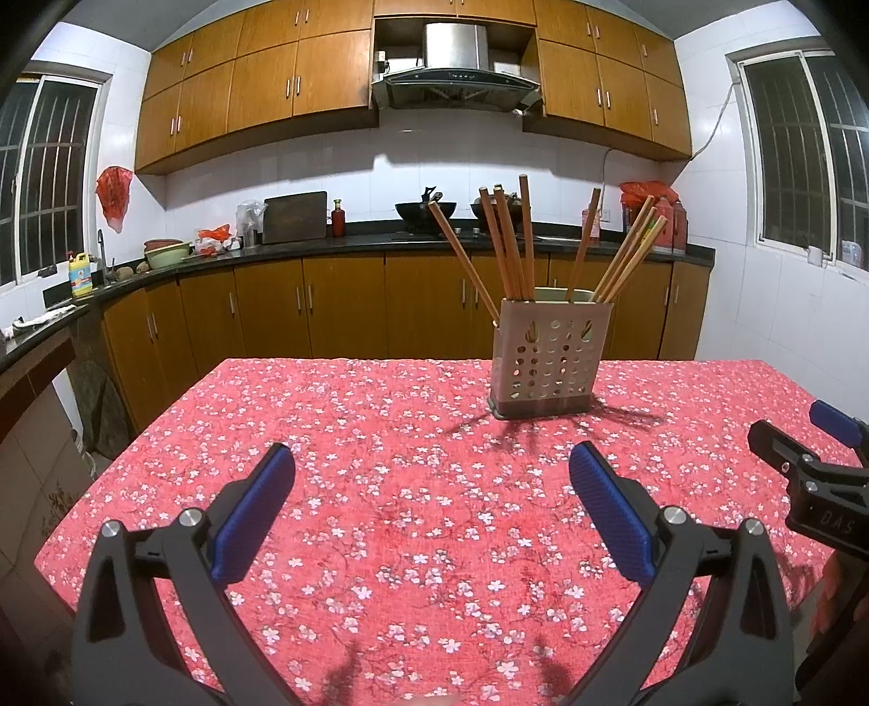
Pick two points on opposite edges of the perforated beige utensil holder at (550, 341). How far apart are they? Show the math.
Real span ≈ 16.1 cm
Edge pixels: (544, 416), (556, 288)
Span in pixels = √((556 - 544)² + (416 - 288)²) = 129 px
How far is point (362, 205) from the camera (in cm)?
186.9
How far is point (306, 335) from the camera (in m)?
1.55
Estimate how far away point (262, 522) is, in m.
0.08
